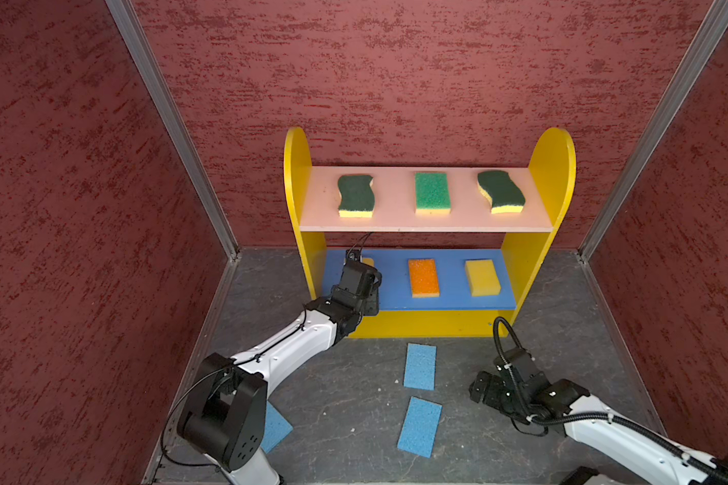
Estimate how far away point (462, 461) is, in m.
0.829
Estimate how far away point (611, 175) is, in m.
1.046
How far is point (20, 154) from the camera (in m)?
0.559
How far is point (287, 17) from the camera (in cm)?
75.2
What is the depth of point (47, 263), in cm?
60.3
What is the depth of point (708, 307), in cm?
79.0
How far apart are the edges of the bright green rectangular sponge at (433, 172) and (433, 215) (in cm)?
11.1
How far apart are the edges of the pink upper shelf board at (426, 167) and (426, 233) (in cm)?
16.5
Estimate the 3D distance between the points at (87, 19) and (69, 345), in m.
0.599
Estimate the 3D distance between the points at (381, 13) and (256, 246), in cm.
79.7
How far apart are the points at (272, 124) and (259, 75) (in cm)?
11.7
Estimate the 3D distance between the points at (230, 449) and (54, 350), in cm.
41.2
